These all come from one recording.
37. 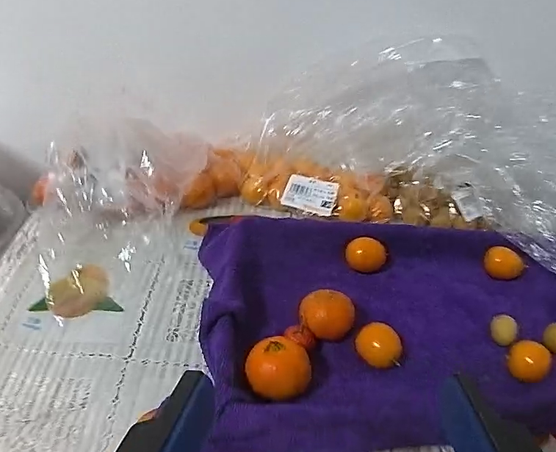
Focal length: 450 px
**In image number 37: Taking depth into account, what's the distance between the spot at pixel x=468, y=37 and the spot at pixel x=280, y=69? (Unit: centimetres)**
23

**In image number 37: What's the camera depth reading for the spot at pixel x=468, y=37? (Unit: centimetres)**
48

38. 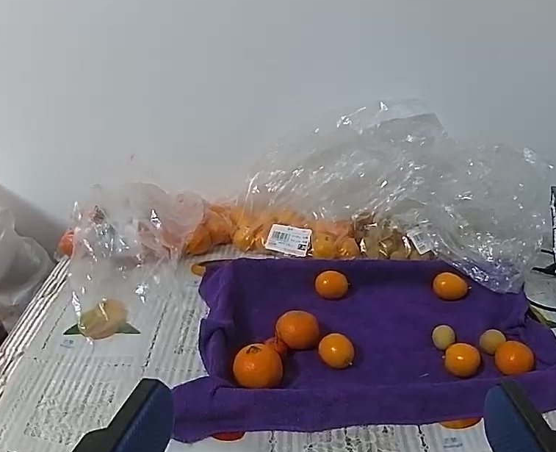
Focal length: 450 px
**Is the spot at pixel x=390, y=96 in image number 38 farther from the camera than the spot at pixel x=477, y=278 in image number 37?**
Yep.

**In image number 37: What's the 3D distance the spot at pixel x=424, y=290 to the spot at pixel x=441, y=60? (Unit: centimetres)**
29

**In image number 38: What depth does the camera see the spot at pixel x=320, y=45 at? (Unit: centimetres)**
58

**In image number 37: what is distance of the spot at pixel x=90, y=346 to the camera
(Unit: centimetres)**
32

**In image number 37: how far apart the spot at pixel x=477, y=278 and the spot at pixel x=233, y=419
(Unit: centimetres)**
28

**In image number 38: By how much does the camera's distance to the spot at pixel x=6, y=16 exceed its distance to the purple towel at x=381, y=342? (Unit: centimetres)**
11

